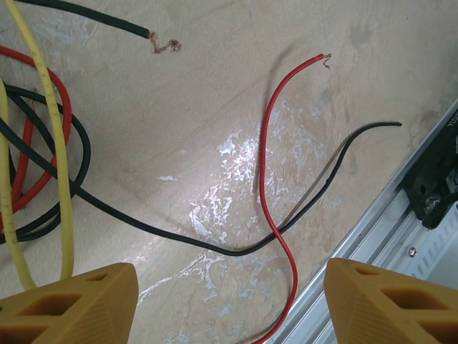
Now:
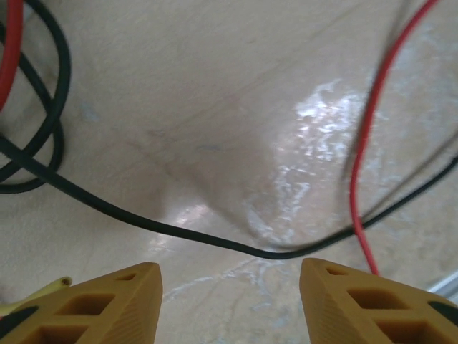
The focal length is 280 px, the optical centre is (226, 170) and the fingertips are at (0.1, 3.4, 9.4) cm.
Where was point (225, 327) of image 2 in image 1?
[184, 322]
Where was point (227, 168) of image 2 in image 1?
[178, 190]
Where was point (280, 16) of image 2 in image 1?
[203, 95]
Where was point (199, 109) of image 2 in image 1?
[157, 152]
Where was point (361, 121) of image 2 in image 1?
[257, 154]
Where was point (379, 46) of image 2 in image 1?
[260, 111]
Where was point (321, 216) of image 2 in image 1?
[243, 220]
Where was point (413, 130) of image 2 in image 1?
[288, 158]
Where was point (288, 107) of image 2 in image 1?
[213, 148]
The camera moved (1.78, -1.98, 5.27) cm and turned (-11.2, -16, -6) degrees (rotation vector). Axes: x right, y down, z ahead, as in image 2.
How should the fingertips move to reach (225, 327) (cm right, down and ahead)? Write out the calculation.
In image 1: (184, 322)
Lens distortion: small
Without the rotation = (184, 322) rotated by (11.2, 16, 6) degrees = (251, 255)
Parallax in y = 255 - 327 = -72 px
Pixels from centre = 255 - 170 = 85 px
Depth = (focal length × move down - pixels from centre × move ahead) / parallax = (280 × (-1.98) - 85 × 5.27) / (-72) = (-554.4 - 447.95) / (-72) = -1002.35 / (-72) = 13.9 cm
Right of the camera = (x - centre x) × depth / focal length = (225 - 226) × 13.9 / 280 = 0.0 cm
Down from the camera = (y - centre y) × depth / focal length = (327 - 170) × 13.9 / 280 = 7.8 cm
From the fingertips = (right, down, depth) - fingertips = (0.0, 7.8, 13.9) - (0.1, 3.4, 9.4) = (-0.1, 4.4, 4.5) cm
Between the fingers? no
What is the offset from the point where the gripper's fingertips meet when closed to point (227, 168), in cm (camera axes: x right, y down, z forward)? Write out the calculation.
In image 1: (178, 190)
Lens distortion: small
Without the rotation = (178, 190) rotated by (11.2, 16, 6) degrees = (258, 134)
Parallax in y = 134 - 168 = -34 px
Pixels from centre = 134 - 170 = -36 px
Depth = (focal length × move down - pixels from centre × move ahead) / parallax = (280 × (-1.98) - (-36) × 5.27) / (-34) = (-554.4 - (-189.72)) / (-34) = -364.68 / (-34) = 10.7 cm
Right of the camera = (x - centre x) × depth / focal length = (227 - 226) × 10.7 / 280 = 0.0 cm
Down from the camera = (y - centre y) × depth / focal length = (168 - 170) × 10.7 / 280 = -0.1 cm
From the fingertips = (right, down, depth) - fingertips = (0.0, -0.1, 10.7) - (0.1, 3.4, 9.4) = (-0.1, -3.5, 1.3) cm
Between the fingers? no
